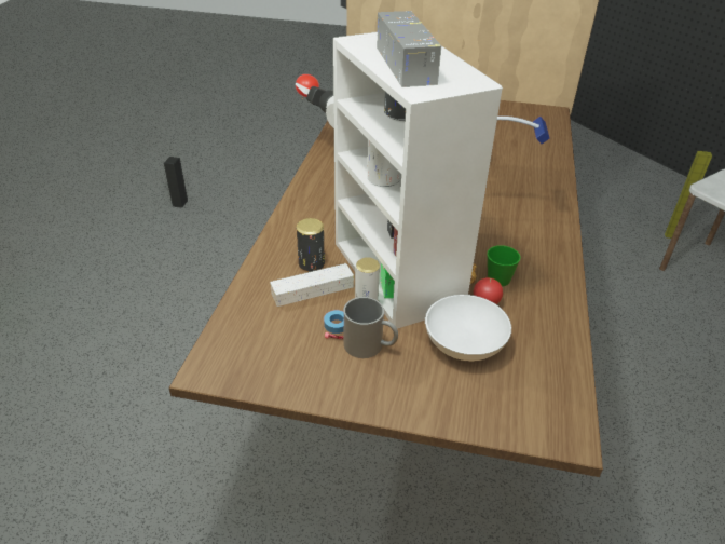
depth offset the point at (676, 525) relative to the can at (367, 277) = 2.1 feet
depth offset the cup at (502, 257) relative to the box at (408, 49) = 1.5 feet
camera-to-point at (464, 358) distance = 4.2 feet
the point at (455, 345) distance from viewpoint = 4.5 feet
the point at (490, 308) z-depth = 4.6 feet
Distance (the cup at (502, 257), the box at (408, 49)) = 2.1 feet
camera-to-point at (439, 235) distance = 4.2 feet
